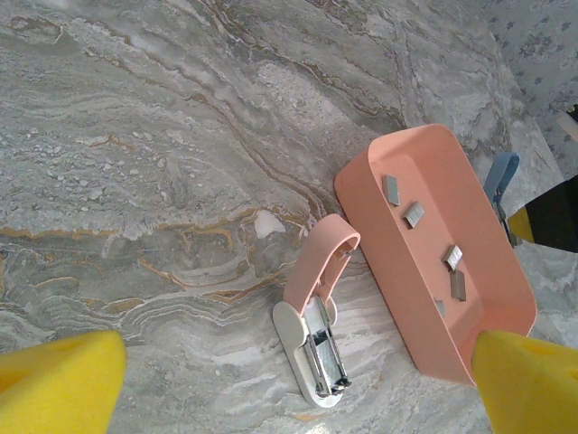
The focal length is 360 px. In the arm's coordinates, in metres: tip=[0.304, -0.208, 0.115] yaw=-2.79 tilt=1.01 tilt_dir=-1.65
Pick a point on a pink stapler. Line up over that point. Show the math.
Pink stapler: at (305, 316)
Spot straight below the gripper: (183, 364)
Gap right in the picture: about 0.057 m
Gap up in the picture: about 0.025 m
Picture right, in the arm's axes = (cos(yaw), sin(yaw)) = (cos(-2.79), sin(-2.79)) = (-0.939, -0.344)
Picture up, in the arm's axes = (-sin(yaw), cos(yaw)) = (0.344, -0.939)
Move = gap right * picture right + gap up * picture up = 0.057 * (-0.939, -0.344) + 0.025 * (0.344, -0.939) = (-0.045, -0.043) m
Target = tip + move = (0.304, -0.208) + (-0.045, -0.043) = (0.259, -0.251) m
Distance to move = sqrt((-0.045)^2 + (-0.043)^2) = 0.062 m
Lined up to begin with (within 0.02 m)? 0.062 >= 0.02, so no
